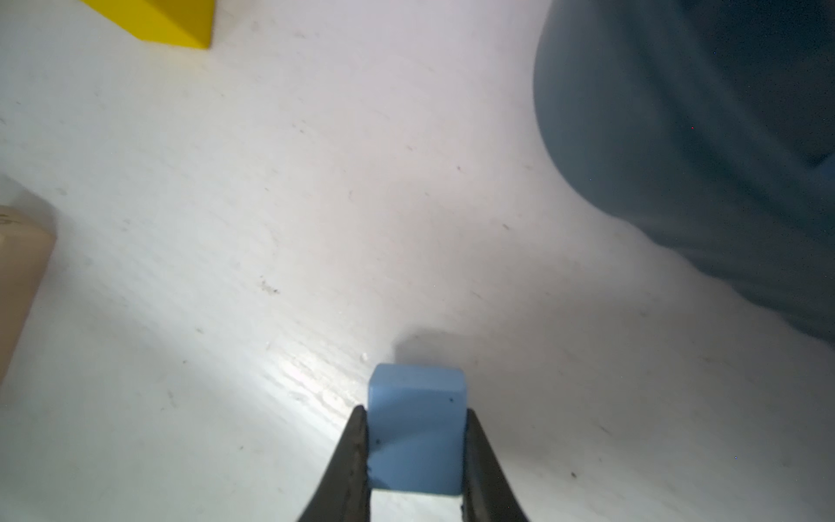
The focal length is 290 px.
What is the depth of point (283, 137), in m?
0.103
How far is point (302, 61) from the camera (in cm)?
10.1
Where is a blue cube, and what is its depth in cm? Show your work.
Pixel: (415, 396)
Edge pixels: (367, 426), (464, 432)
Size in the image = sqrt((464 - 367)^2 + (432 - 426)^2) = 97 px
Physical size ≈ 2.7 cm
Distance from the camera = focal length * physical size / size in the image = 290 * 2.7 / 97 = 8.1 cm
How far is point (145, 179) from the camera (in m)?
0.107
